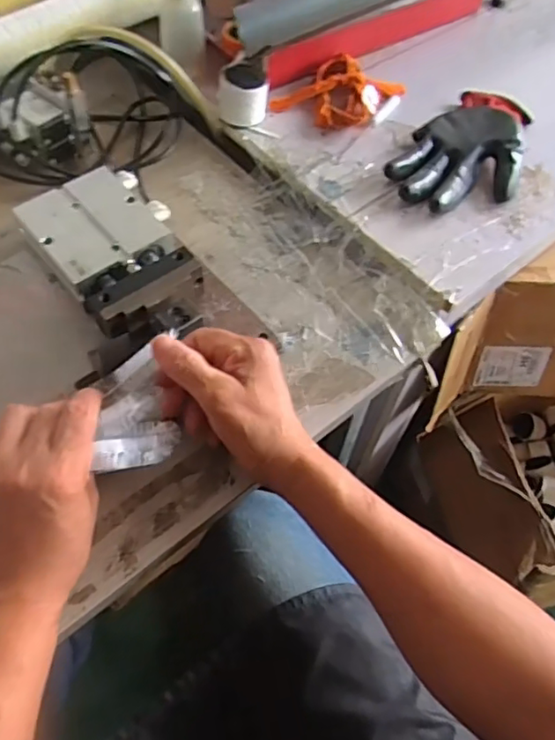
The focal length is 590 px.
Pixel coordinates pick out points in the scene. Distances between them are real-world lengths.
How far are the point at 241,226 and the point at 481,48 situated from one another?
0.457 metres

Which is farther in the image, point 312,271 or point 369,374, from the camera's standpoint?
point 312,271

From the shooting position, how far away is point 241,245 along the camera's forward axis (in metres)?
0.583

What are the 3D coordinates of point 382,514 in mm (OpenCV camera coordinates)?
(70, 96, 392)

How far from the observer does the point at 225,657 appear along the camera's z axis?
520 mm

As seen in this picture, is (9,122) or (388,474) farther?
(388,474)

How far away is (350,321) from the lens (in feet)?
1.758

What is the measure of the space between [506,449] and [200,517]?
0.595 metres

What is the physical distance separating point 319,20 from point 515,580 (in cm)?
76.7

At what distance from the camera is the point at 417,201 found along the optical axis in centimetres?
58.6

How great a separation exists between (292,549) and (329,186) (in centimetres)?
36.2

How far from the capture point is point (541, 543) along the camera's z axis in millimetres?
815

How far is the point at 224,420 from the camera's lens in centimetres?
39.6

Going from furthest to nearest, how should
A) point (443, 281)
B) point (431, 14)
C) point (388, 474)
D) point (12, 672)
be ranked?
point (388, 474)
point (431, 14)
point (443, 281)
point (12, 672)

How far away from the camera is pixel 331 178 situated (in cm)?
60.8

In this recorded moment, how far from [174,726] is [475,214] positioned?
1.818 feet

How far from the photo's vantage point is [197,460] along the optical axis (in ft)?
1.480

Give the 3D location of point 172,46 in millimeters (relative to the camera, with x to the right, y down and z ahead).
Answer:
(-117, -360, 656)

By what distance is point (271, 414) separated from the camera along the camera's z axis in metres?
0.403

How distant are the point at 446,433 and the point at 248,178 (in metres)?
0.507

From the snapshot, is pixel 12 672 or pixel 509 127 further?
pixel 509 127

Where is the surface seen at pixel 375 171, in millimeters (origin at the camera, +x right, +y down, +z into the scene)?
(103, -208, 616)

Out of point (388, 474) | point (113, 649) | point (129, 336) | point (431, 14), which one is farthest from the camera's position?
point (388, 474)
